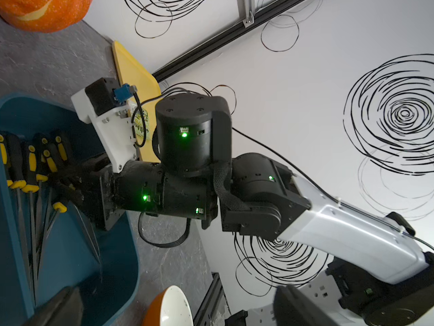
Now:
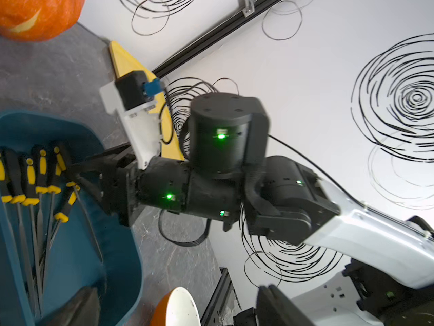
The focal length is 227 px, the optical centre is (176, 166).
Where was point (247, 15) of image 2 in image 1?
[246, 26]
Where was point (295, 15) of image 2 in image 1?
[293, 29]
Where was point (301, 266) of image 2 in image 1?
[292, 272]
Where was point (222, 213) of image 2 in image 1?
moved
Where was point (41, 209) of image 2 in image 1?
[41, 196]
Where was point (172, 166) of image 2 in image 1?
moved
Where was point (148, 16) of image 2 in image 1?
[152, 19]
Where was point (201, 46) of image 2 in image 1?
[201, 52]
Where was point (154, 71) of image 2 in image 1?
[154, 74]
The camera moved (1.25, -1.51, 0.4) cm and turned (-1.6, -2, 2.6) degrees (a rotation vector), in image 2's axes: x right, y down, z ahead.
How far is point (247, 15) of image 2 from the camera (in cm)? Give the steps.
Same point in image 1: (246, 26)
Lens distortion: small, but non-square pixels can throw off triangulation
Estimated depth: about 75.8 cm
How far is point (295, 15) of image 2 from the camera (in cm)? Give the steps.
Same point in image 1: (293, 29)
Lens distortion: small, but non-square pixels can throw off triangulation
Estimated depth: about 72.8 cm
